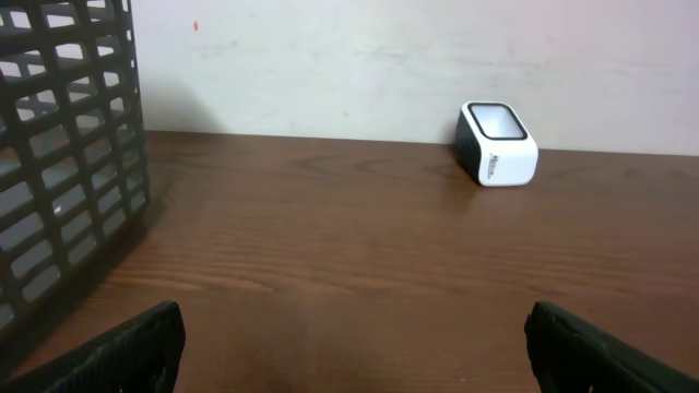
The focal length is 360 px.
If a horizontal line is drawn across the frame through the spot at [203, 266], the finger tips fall below it.
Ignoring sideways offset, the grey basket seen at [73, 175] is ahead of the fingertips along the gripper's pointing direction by 16 cm.
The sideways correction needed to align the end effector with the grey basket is 20 cm to the left.
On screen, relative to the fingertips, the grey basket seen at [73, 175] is higher.
